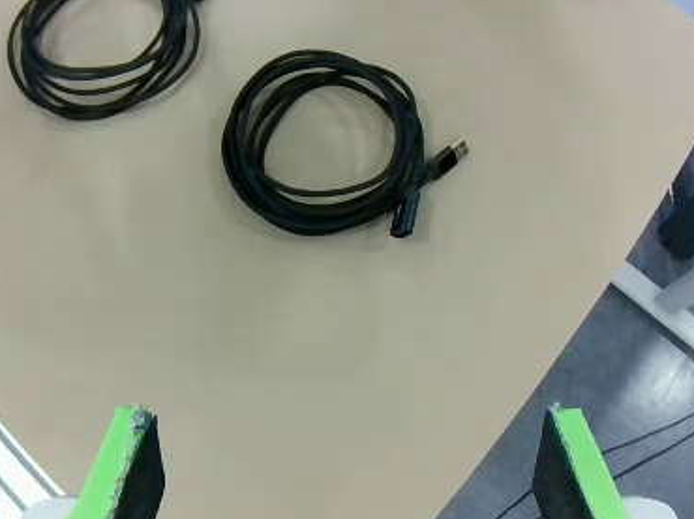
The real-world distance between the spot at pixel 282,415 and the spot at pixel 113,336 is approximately 0.12 m.
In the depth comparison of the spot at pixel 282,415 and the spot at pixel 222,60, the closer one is the spot at pixel 282,415.
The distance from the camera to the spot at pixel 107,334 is 0.41 m.
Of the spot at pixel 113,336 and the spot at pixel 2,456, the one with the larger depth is the spot at pixel 2,456.
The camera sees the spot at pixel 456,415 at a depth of 0.40 m.
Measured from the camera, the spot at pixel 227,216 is 0.44 m away.
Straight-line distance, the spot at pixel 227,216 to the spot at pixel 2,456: 0.31 m.
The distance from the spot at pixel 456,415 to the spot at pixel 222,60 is 0.30 m.
